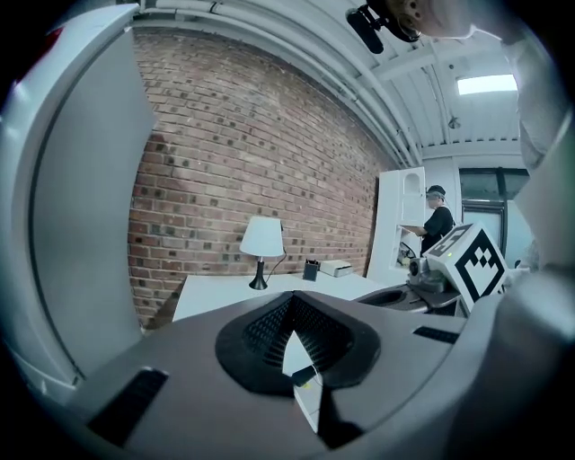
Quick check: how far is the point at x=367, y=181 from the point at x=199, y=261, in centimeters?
181.6 centimeters
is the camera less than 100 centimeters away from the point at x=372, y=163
no
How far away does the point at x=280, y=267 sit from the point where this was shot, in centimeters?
91.9 centimeters
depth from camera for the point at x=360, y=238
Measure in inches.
57.1 inches
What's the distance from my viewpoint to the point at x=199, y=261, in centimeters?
64.7 centimeters
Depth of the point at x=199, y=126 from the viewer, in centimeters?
56.3 centimeters
